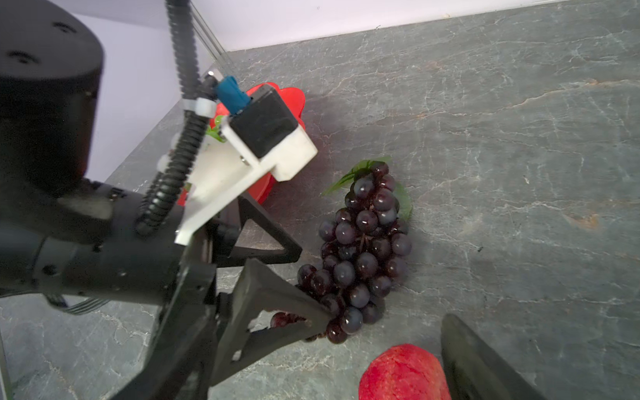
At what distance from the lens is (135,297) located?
0.493 ft

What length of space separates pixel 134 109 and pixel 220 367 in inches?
28.95

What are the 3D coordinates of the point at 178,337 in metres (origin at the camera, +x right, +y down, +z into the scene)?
(-0.070, 0.063, 0.136)

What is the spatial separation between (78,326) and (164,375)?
439 millimetres

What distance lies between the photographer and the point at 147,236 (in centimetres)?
14.3

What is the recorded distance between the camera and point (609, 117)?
0.223 metres

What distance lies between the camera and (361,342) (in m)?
0.221

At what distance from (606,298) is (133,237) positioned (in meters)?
0.291

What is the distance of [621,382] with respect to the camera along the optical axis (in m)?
0.153

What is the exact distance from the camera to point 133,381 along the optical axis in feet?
0.223

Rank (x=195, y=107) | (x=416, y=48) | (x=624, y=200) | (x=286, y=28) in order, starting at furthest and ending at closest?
(x=286, y=28) → (x=416, y=48) → (x=624, y=200) → (x=195, y=107)

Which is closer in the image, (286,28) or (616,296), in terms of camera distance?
(616,296)

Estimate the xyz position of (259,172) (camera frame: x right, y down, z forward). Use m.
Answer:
(-0.034, -0.015, 0.148)

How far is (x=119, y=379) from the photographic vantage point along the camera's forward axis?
30.3 centimetres

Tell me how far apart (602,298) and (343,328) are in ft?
0.570

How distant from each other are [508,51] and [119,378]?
577mm

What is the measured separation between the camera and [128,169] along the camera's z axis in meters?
0.583

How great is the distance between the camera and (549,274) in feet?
0.621

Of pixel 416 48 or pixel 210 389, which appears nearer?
pixel 210 389

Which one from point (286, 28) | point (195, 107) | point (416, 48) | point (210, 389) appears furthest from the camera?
point (286, 28)

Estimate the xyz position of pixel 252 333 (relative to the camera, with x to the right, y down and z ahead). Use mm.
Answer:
(-41, 76, 167)

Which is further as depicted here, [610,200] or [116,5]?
[116,5]

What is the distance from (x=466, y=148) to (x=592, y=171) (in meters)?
0.097
